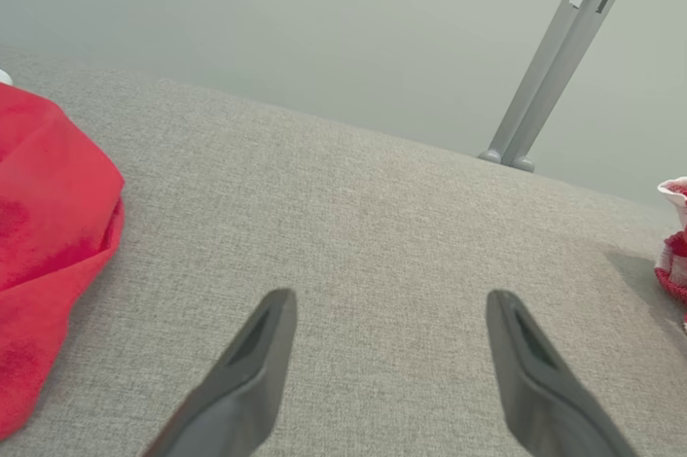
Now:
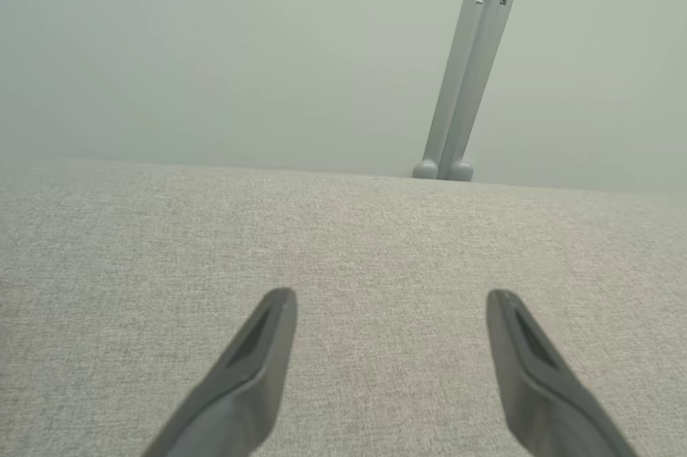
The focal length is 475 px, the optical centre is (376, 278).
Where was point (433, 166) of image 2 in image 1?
[497, 157]
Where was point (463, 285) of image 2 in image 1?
[521, 256]
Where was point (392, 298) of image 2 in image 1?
[458, 253]
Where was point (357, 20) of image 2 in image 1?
[456, 3]
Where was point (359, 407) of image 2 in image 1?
[422, 331]
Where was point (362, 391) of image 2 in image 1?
[425, 319]
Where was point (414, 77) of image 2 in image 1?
[498, 67]
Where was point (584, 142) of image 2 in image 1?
[649, 162]
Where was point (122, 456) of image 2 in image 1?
[230, 323]
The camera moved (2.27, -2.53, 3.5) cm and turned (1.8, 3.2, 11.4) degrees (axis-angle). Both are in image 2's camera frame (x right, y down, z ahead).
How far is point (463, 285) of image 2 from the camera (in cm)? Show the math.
In image 1: (521, 256)
Lens distortion: small
Corrected for the turn = (521, 256) rotated by (-1.8, -3.2, -11.4) degrees = (487, 246)
Shift in y = 246 - 285 = -39 px
Pixels from centre = 246 - 278 = -32 px
Depth = (focal length × move down - pixels from centre × move ahead) / shift = (475 × (-2.53) - (-32) × 3.5) / (-39) = (-1201.75 - (-112)) / (-39) = -1089.75 / (-39) = 27.9 cm
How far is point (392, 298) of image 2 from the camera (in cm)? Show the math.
In image 1: (458, 253)
Lens distortion: small
Corrected for the turn = (458, 253) rotated by (-1.8, -3.2, -11.4) degrees = (426, 255)
Shift in y = 255 - 298 = -43 px
Pixels from centre = 255 - 278 = -23 px
Depth = (focal length × move down - pixels from centre × move ahead) / shift = (475 × (-2.53) - (-23) × 3.5) / (-43) = (-1201.75 - (-80.5)) / (-43) = -1121.25 / (-43) = 26.1 cm
